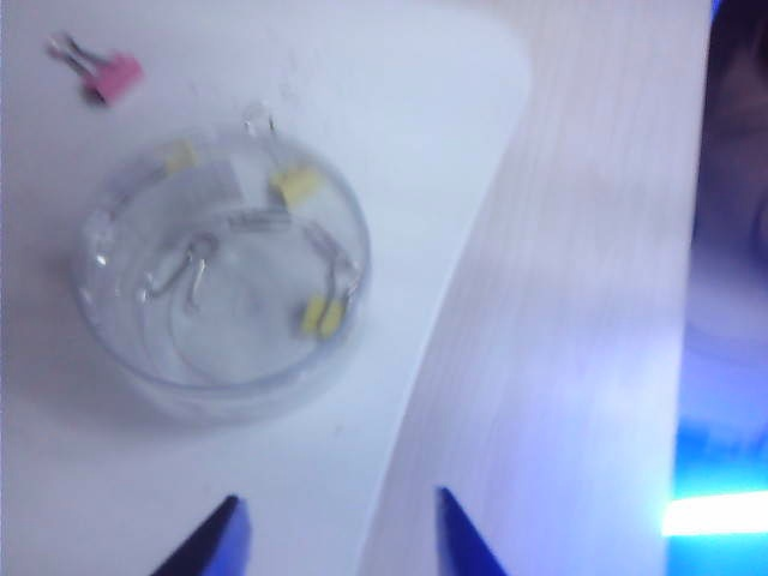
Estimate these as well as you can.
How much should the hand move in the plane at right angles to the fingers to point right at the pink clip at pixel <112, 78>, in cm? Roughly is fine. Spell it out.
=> thirteen centimetres left and four centimetres up
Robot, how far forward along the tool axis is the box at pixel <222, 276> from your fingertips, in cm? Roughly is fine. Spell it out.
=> sixteen centimetres
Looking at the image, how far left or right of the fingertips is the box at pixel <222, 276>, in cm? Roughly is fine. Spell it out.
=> seven centimetres left
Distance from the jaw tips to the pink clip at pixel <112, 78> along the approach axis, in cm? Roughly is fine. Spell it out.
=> twenty-two centimetres
